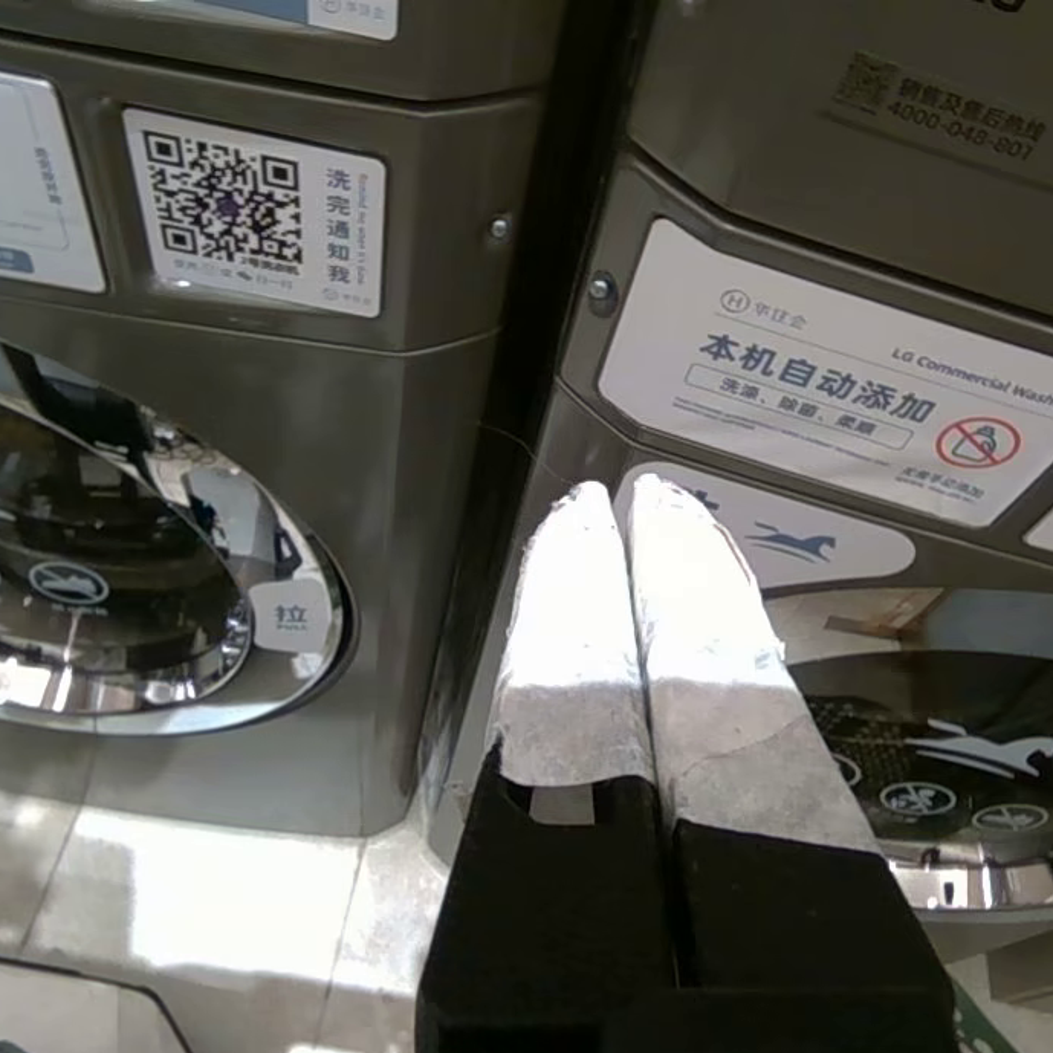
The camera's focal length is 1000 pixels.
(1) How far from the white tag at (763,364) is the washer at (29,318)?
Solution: Roughly 333 mm in a straight line.
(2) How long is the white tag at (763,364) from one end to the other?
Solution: My estimate is 189 mm.
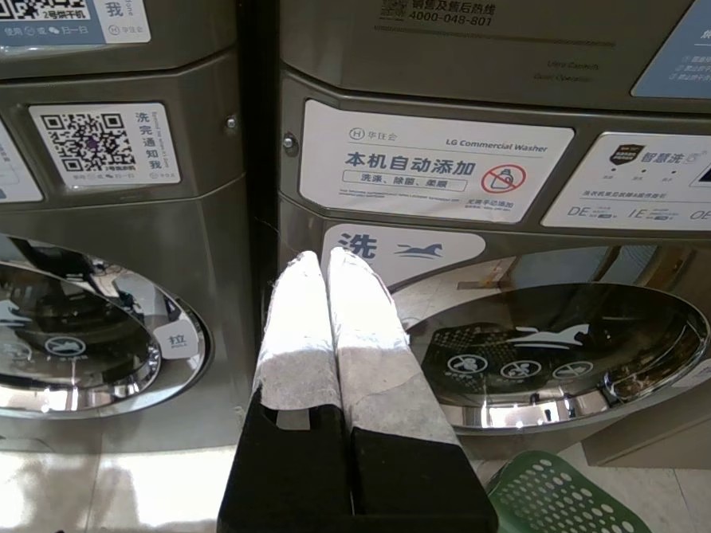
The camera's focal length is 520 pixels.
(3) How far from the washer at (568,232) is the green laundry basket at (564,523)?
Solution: Roughly 778 mm in a straight line.
